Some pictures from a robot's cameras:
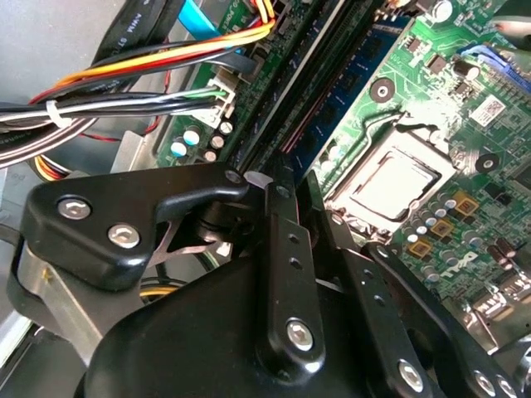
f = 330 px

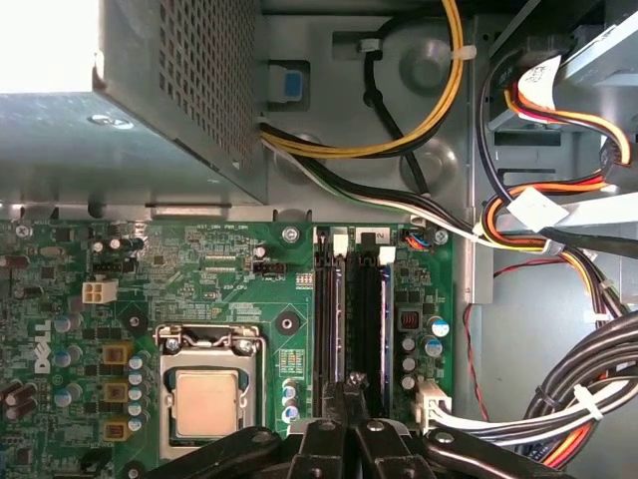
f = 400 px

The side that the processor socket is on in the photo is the left.
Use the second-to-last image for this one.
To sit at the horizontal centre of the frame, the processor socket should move left.
